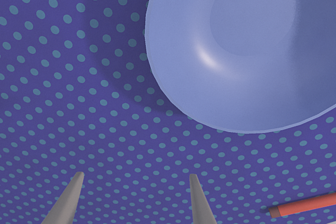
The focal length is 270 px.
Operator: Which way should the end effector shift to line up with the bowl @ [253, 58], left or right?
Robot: Right
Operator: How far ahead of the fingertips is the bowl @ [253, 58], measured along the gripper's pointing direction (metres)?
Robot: 0.141 m
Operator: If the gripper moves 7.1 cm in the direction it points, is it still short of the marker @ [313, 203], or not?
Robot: Yes
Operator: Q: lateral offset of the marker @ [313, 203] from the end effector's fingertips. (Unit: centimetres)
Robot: 20.9 cm right
